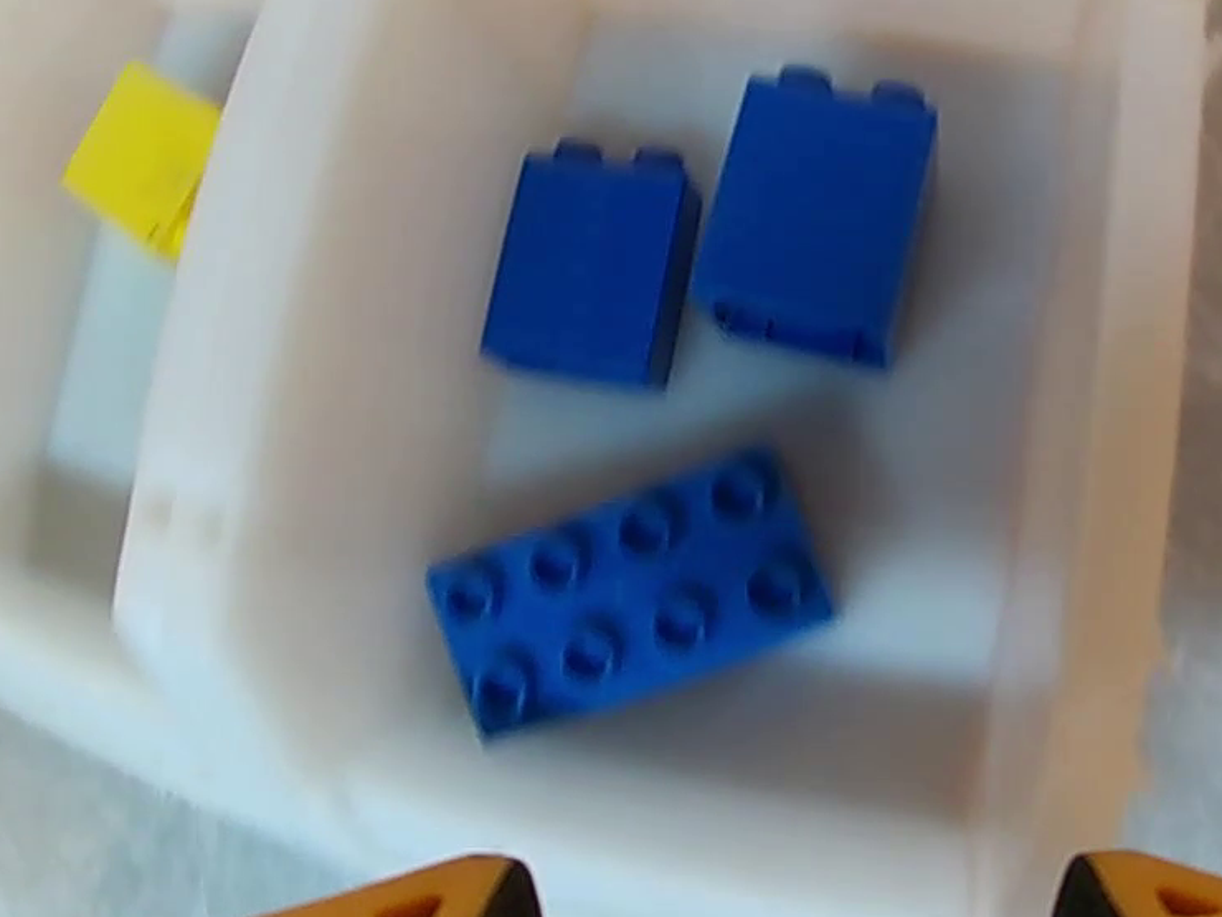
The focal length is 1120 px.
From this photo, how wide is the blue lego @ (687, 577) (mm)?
31 mm

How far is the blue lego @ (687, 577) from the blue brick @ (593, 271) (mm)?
55 mm

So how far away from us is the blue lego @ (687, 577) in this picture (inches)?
6.8 in

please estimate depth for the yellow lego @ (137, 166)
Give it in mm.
197 mm

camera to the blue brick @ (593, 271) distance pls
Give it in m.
0.192 m

